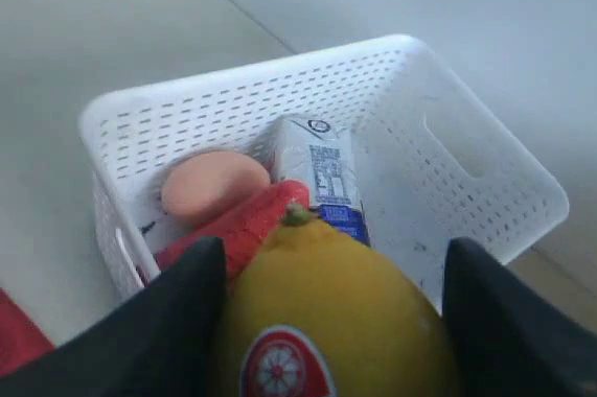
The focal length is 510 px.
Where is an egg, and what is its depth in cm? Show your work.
Location: (216, 180)
Endpoints: (165, 210), (251, 159)
Size in pixels = √((251 - 165)² + (210 - 159)²) = 100 px
Actual size ≈ 5.0 cm
Depth = focal length · actual size / size in pixels = 510 · 5.0 / 100 = 25.5 cm
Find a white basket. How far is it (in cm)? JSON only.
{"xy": [414, 119], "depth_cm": 34.0}
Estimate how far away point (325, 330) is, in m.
0.087
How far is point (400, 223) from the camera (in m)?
0.336
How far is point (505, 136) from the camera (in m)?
0.300
